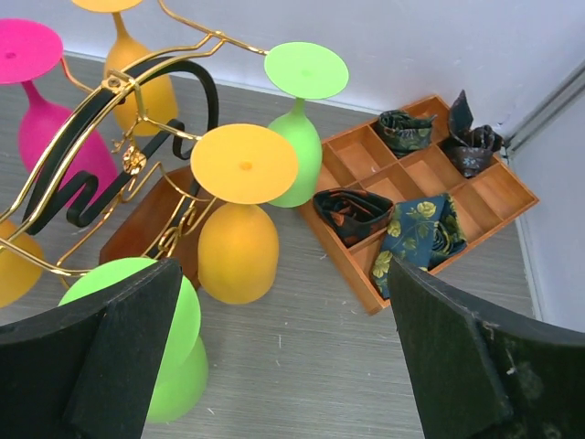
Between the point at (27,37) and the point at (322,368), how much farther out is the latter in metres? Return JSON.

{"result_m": 0.173}

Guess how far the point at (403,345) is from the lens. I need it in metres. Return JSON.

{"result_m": 0.131}

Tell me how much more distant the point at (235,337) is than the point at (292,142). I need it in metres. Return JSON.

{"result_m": 0.093}

